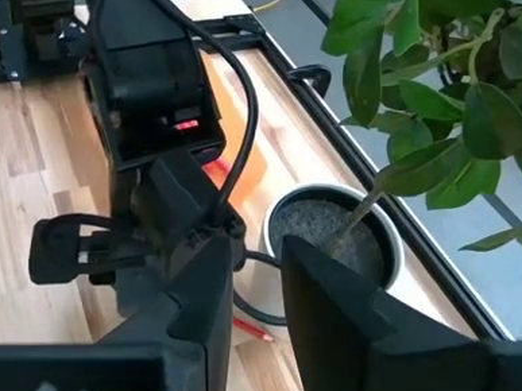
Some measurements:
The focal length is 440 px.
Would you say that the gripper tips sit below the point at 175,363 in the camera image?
no
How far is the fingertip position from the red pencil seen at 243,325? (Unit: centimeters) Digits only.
39.8
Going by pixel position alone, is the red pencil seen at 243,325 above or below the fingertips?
below
